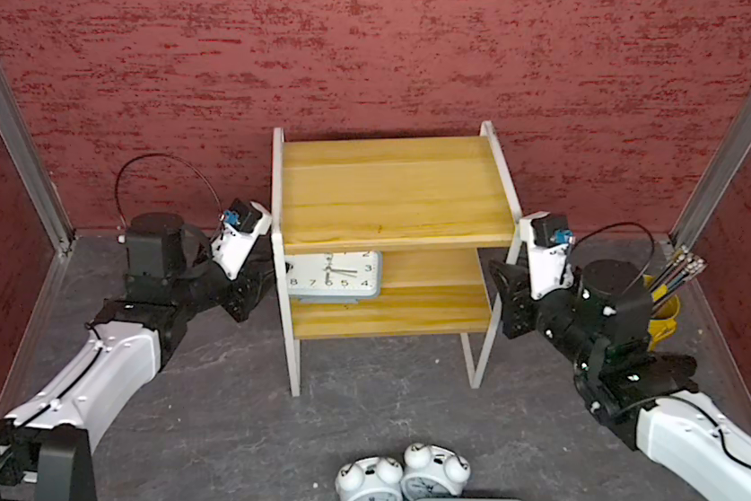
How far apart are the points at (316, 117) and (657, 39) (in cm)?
52.8
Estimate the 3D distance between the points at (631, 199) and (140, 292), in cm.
92.7
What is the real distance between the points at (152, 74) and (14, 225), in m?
0.364
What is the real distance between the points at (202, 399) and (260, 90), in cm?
49.3
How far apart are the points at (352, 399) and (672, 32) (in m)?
0.726
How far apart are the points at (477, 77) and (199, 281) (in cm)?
55.3
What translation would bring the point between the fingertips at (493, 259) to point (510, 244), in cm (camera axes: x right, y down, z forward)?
0.8, -1.4, -5.0
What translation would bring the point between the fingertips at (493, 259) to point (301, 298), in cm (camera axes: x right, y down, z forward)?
-24.9, 5.0, 10.1
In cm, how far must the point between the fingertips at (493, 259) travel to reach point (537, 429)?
31.3
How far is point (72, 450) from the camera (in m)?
0.469
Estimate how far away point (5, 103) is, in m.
1.024
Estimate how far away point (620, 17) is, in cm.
93.9
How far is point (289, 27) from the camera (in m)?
0.945
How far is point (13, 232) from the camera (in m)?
1.102
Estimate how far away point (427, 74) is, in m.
1.006
